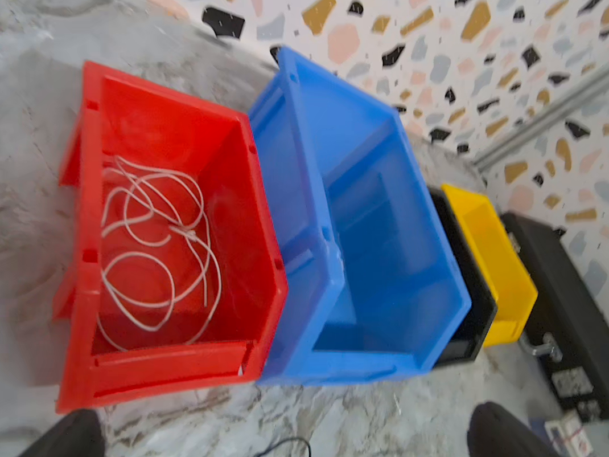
> To move the red bin at (144, 123) toward the middle of the image, do I slide it left or right?
(A) left
(B) right
B
> If the wrist turned the camera toward the yellow bin at (505, 273), would it be turning right or left?
(A) left
(B) right
B
> If the camera rolled a half turn around its lens axis, which side of the image would the red bin at (144, 123) be on, right or left?
(A) right
(B) left
A
